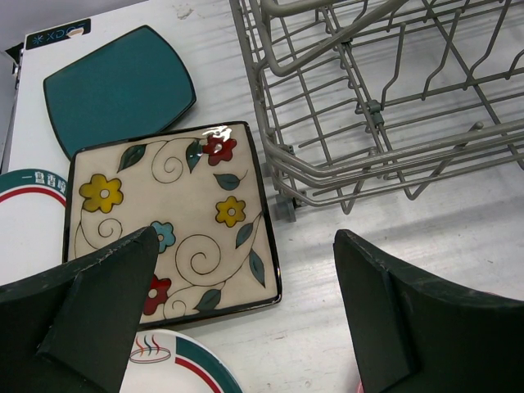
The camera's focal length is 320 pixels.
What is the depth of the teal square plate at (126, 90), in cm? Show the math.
Physical size ≈ 18.5 cm
Edges: (54, 130), (181, 62)
Size in pixels = √((181 - 54)² + (130 - 62)²) = 144 px
Distance = focal length · physical size / size in pixels = 320 · 18.5 / 144 = 41.1 cm
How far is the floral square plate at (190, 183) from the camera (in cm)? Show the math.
Physical size ≈ 21.2 cm
Edges: (64, 248), (267, 209)
Size in pixels = √((267 - 64)² + (248 - 209)²) = 207 px
Distance = focal length · physical size / size in pixels = 320 · 21.2 / 207 = 32.8 cm
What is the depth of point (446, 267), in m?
0.30
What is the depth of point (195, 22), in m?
0.47
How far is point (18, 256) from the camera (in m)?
0.36
